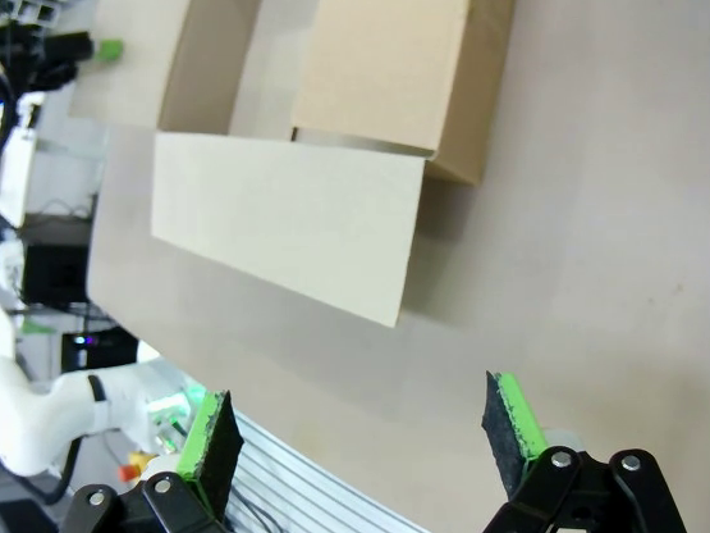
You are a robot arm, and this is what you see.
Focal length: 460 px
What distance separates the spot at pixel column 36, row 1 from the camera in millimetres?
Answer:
3530
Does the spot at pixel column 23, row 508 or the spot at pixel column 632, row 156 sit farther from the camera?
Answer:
spot at pixel column 23, row 508
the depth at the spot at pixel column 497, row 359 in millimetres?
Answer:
379
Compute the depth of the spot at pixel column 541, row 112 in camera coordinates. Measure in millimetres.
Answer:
359
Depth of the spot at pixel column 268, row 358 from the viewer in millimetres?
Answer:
529
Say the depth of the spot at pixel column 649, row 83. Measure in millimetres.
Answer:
304
